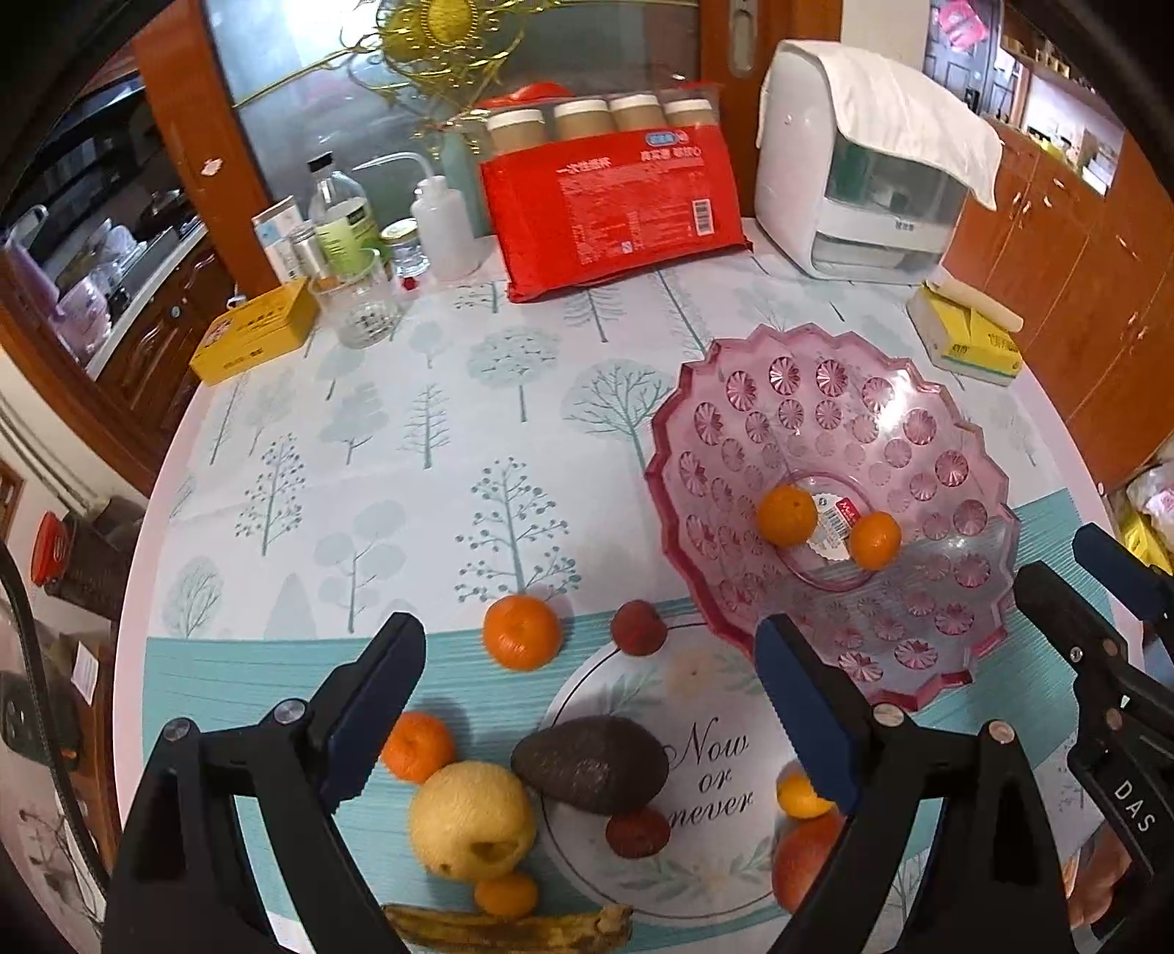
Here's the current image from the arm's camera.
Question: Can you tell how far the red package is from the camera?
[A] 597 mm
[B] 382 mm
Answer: B

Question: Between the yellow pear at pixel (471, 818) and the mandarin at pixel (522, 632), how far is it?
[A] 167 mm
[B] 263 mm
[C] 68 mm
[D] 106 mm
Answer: D

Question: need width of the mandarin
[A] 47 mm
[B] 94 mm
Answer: A

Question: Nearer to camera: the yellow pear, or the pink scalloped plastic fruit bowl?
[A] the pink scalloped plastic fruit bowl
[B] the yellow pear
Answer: B

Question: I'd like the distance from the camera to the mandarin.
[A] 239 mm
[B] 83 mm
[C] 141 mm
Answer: A

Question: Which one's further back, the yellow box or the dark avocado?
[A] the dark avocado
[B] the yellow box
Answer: B

